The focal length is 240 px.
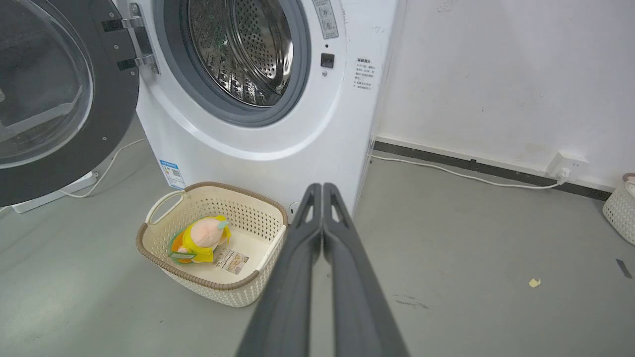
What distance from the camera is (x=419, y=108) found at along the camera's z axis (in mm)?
911

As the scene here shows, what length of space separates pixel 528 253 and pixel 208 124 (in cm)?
97.6

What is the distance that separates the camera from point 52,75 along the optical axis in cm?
40.4

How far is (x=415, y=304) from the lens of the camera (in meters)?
0.599

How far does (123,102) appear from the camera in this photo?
52.5 centimetres

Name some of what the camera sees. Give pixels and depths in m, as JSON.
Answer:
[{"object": "door", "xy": [55, 99], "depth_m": 0.421}]

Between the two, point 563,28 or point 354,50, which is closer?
point 354,50

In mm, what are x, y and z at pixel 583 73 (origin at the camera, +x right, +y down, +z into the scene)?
(794, -357, 692)

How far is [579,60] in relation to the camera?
676 millimetres

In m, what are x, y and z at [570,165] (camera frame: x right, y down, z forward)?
(0.879, -0.096, 0.823)

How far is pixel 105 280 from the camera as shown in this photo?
0.595m

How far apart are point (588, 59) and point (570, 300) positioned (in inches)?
27.09

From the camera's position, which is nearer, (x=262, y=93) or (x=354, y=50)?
(x=354, y=50)

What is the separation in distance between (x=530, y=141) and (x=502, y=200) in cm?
22.9

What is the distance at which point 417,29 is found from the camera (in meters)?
0.767

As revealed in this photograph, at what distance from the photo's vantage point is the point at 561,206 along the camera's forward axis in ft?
2.863

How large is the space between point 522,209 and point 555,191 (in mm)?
234

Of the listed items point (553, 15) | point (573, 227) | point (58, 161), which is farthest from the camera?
point (573, 227)
